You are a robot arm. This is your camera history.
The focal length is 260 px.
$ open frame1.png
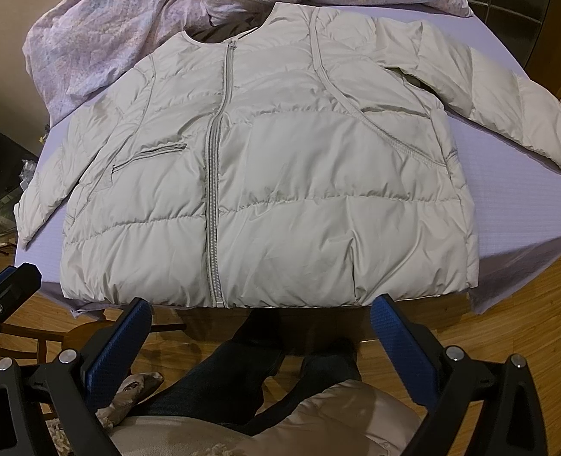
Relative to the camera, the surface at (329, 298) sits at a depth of 221 mm.
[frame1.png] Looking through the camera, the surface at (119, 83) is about 406 mm away.
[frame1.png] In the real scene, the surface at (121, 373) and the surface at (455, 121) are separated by 389 mm, point to point.
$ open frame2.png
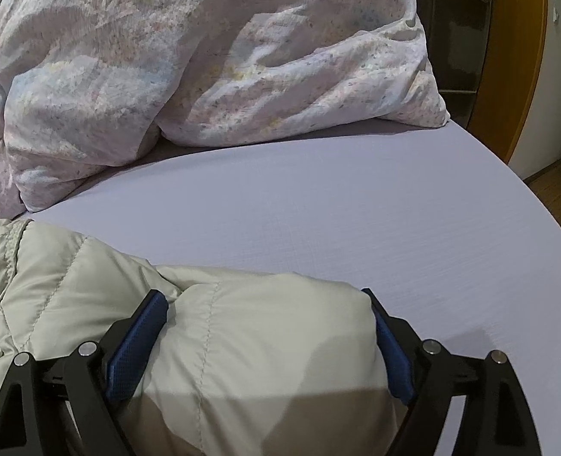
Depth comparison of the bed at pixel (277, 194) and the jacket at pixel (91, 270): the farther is the bed.
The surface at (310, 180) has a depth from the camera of 227 mm.
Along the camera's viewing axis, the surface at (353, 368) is 75 mm out.
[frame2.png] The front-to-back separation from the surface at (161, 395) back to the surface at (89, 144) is 133 mm.
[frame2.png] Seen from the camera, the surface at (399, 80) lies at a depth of 227 mm.
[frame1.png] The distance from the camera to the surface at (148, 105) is 365 mm.
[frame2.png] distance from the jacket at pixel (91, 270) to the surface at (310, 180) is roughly 184 mm
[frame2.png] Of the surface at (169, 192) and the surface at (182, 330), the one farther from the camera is the surface at (169, 192).
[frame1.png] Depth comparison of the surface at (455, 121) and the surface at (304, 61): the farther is the surface at (304, 61).
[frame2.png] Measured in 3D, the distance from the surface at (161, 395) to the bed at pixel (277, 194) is 174 mm.
